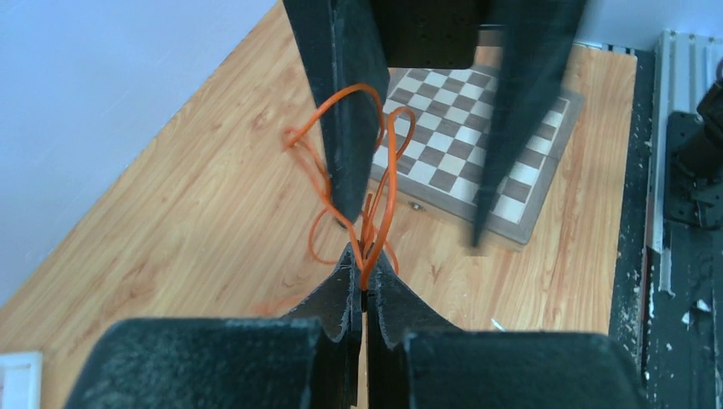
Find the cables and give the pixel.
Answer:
(390, 183)

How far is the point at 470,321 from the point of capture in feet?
1.406

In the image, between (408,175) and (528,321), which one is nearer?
(528,321)

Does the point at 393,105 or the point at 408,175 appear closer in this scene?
the point at 408,175

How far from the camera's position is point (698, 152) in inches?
18.65

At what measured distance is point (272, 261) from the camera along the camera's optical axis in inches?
18.95

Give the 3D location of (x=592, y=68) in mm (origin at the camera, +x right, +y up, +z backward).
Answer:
(388, 241, -629)

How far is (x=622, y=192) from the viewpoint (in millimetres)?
501

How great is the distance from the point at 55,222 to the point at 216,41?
15.51 inches

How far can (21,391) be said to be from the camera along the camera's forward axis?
0.382 metres

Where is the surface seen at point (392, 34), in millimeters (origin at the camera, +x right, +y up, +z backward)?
(10, 70, -147)

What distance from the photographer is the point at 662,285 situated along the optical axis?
17.05 inches

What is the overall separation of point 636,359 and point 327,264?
1.218 feet

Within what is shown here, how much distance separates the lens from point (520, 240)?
450 mm

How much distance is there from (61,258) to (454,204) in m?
0.541

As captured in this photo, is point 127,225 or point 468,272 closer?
point 468,272

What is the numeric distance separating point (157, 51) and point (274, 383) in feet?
2.198

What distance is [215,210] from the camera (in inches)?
20.71
